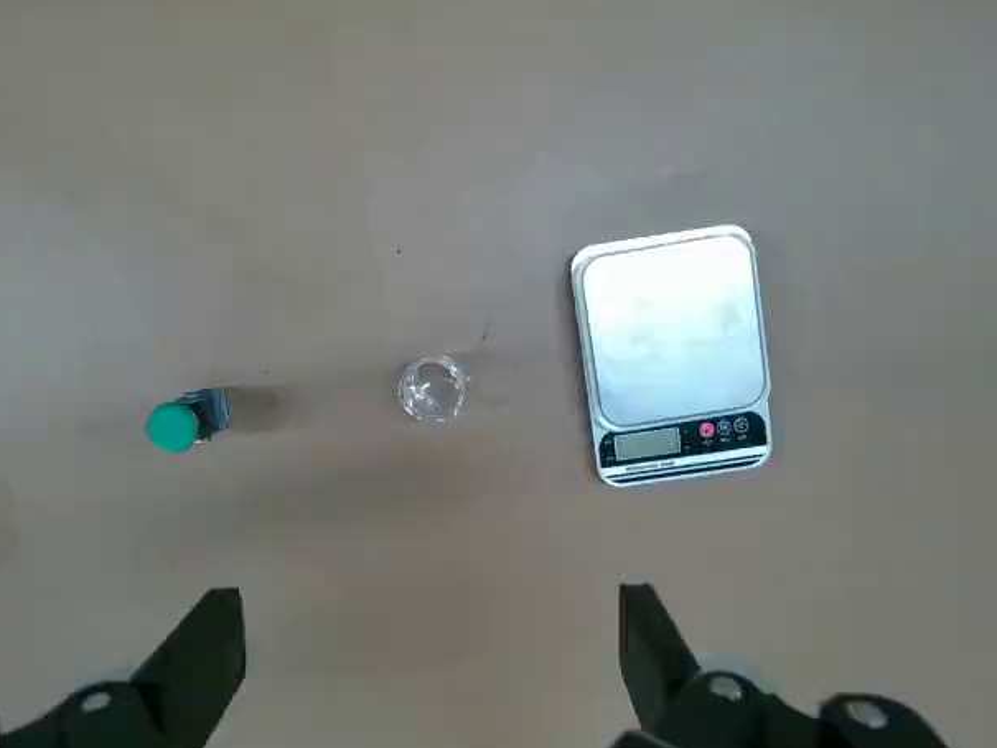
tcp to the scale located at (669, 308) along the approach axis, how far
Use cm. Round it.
36 cm.
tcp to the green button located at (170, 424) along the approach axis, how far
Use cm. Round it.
33 cm.
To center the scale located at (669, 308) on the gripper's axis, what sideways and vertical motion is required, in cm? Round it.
Right by 16 cm, up by 6 cm.
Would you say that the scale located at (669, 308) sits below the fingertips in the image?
No.
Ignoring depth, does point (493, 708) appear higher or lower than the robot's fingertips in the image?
Lower.
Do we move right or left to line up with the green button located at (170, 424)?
Left.
